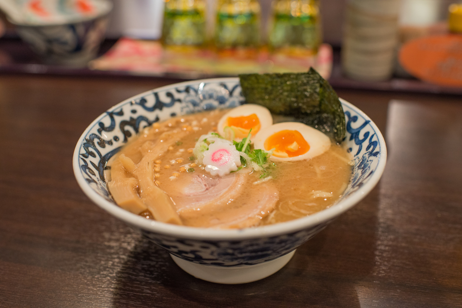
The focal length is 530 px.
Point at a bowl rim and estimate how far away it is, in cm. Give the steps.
Pixel: (220, 232)
Opposite edges: (79, 186), (363, 197)
Size in pixels = √((363 − 79)² + (197 − 186)²) = 284 px
Physical size ≈ 16.2 cm
Depth = focal length × physical size / size in pixels = 530 × 16.2 / 284 = 30.2 cm
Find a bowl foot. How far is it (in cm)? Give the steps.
Pixel: (233, 271)
Opposite edges: (176, 264), (288, 261)
Size in pixels = √((288 − 176)² + (264 − 261)²) = 112 px
Physical size ≈ 7.7 cm
Depth = focal length × physical size / size in pixels = 530 × 7.7 / 112 = 36.4 cm
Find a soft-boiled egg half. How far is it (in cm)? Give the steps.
Pixel: (292, 141)
Opposite edges: (253, 139), (330, 143)
Size in pixels = √((330 − 253)² + (143 − 139)²) = 77 px
Physical size ≈ 6.3 cm
Depth = focal length × physical size / size in pixels = 530 × 6.3 / 77 = 43.4 cm
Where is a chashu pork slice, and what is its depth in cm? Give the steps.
Pixel: (224, 201)
Opposite edges: (175, 203), (278, 199)
Size in pixels = √((278 − 175)² + (203 − 199)²) = 103 px
Physical size ≈ 7.2 cm
Depth = focal length × physical size / size in pixels = 530 × 7.2 / 103 = 37.0 cm
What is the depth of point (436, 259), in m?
0.391
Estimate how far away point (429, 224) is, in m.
0.426
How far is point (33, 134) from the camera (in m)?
0.575
